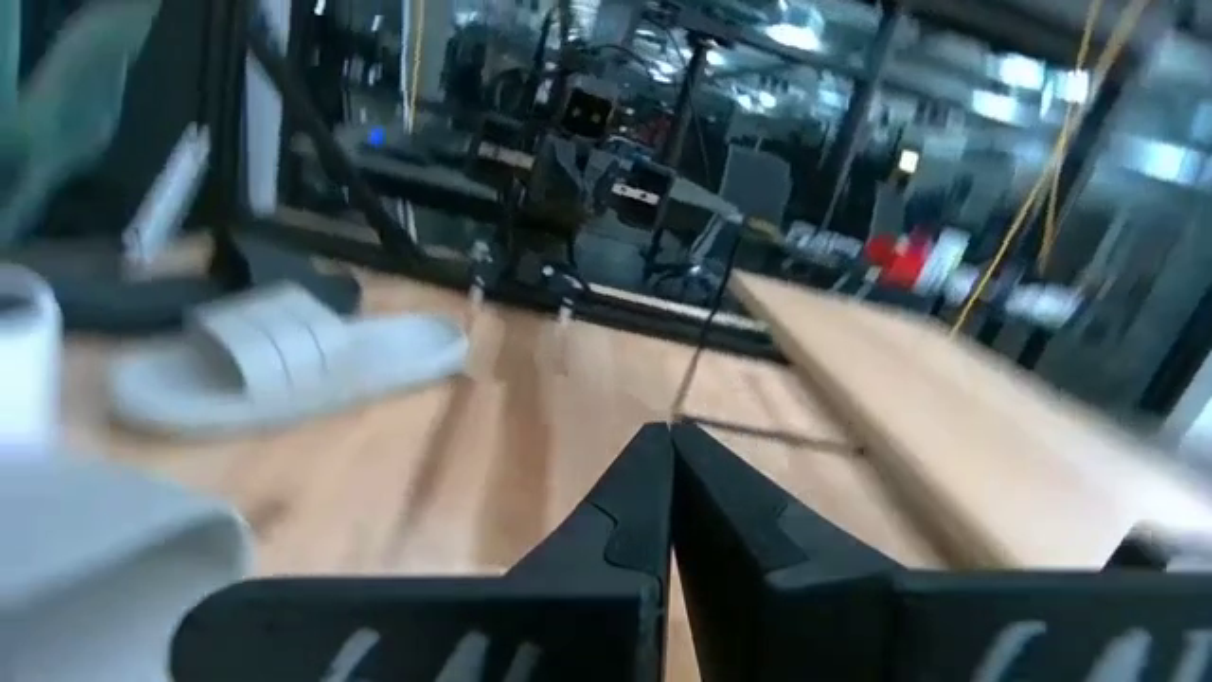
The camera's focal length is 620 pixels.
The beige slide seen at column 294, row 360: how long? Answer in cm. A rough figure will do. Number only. 24
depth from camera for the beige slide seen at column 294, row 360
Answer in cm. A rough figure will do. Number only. 39
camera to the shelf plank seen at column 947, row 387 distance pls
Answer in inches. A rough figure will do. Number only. 14
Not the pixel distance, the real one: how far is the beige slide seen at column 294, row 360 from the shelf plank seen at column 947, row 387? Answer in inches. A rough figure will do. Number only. 16
